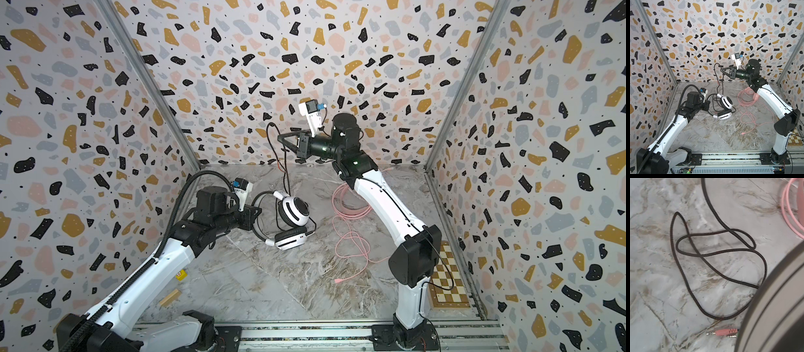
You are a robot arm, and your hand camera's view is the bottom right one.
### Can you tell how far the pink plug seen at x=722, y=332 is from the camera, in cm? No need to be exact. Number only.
31

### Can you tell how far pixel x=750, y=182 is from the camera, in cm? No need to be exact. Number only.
45

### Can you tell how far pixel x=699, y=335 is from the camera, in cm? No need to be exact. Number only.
31

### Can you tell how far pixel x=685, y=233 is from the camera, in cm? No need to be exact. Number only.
37

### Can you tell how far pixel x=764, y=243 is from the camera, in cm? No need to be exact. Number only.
39

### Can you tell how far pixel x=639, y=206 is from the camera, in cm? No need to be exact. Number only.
38

